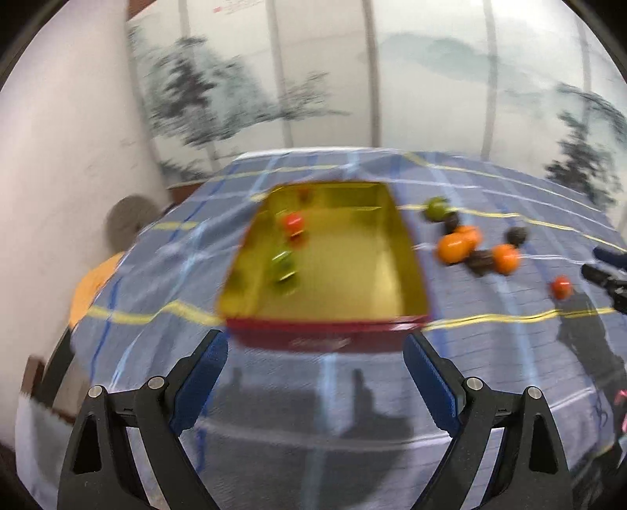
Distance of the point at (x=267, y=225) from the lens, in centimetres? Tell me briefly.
The z-distance from the camera to the point at (x=267, y=225) is 30.6 centimetres.
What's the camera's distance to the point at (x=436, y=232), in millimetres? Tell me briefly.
Looking through the camera, the point at (x=436, y=232) is about 303 millimetres away.
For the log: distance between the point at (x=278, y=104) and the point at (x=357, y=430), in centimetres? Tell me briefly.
From the point at (x=278, y=104) to the point at (x=357, y=430) it is 128.6 centimetres.
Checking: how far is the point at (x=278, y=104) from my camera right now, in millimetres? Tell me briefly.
Relative to the camera, the point at (x=278, y=104) sits at a depth of 1009 millimetres.
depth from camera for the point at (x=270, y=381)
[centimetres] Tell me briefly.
The distance between the lens and the point at (x=270, y=381) is 17.8 centimetres.
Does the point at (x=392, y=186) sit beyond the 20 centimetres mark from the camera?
Yes
